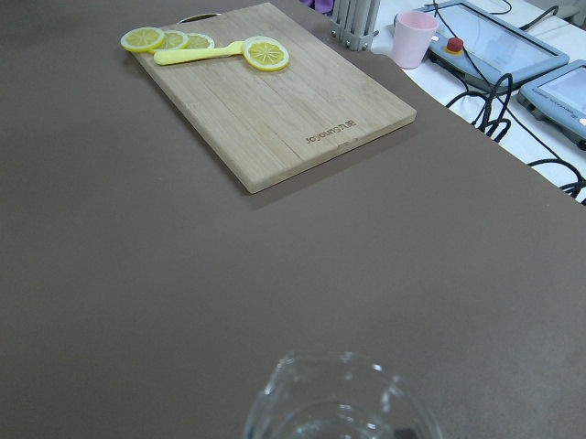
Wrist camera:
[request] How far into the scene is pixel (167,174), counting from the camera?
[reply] 44.0 centimetres.
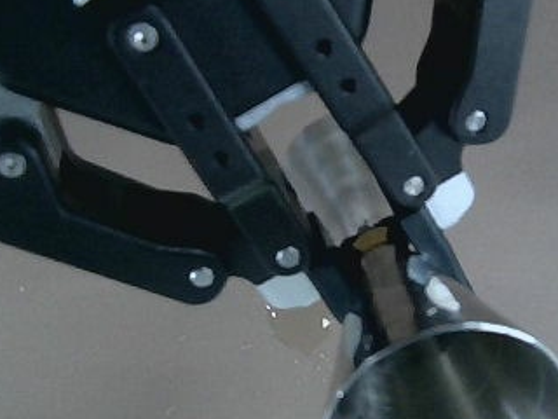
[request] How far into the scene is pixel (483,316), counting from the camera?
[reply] 13.8 centimetres.
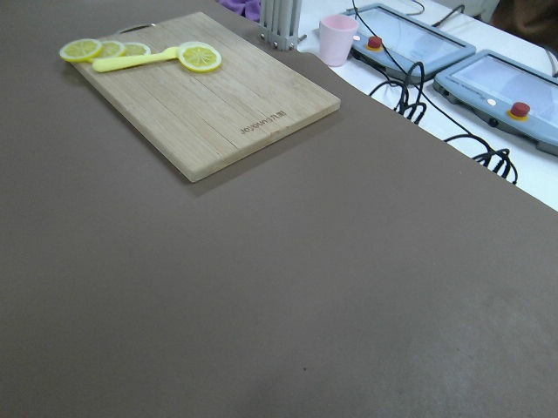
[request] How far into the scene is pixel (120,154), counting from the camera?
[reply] 46.1 centimetres.
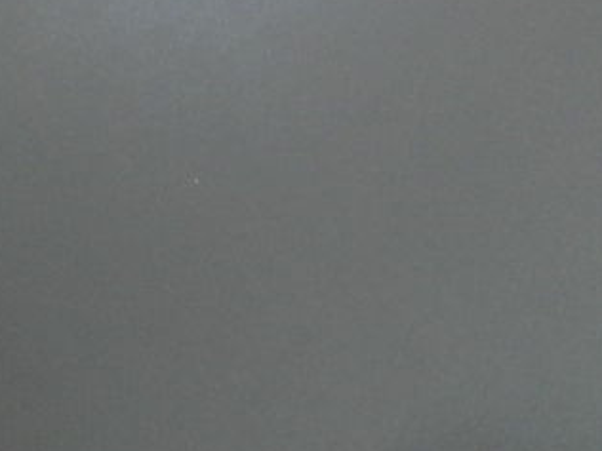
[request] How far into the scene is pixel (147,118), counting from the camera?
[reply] 28.5 centimetres.
